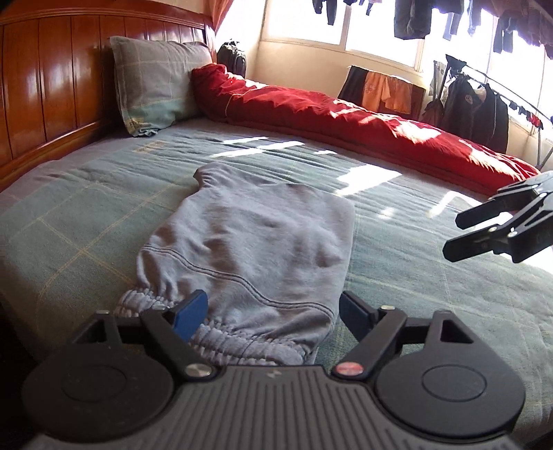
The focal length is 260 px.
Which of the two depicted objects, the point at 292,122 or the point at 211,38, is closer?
the point at 292,122

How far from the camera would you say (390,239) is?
0.398 meters

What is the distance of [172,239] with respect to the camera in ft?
0.828

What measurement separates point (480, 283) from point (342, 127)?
681 mm

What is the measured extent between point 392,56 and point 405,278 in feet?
8.256

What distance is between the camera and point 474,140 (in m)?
1.235

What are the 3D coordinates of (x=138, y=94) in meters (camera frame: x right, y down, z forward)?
(-0.443, -0.456, 0.668)

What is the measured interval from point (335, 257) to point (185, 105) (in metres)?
0.912

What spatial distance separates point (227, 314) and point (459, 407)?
186 millimetres

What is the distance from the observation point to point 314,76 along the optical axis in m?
2.084

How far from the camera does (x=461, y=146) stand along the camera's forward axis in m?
0.832

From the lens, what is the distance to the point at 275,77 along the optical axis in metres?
2.189

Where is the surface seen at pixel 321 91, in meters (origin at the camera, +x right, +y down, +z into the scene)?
(0.448, -1.335, 2.132)

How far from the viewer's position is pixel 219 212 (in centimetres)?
32.0

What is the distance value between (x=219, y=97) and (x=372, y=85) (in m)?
1.256

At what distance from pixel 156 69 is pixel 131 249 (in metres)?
0.749

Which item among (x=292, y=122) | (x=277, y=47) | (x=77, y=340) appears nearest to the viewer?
(x=77, y=340)

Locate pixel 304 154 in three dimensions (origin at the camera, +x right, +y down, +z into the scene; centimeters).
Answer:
(8.6, -22.6, 70.1)

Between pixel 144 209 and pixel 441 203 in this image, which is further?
pixel 441 203

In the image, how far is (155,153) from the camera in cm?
58.6

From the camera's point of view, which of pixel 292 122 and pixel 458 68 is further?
pixel 458 68

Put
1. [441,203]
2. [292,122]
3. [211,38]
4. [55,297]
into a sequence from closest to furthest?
[55,297] → [441,203] → [292,122] → [211,38]

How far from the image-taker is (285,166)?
0.597 m
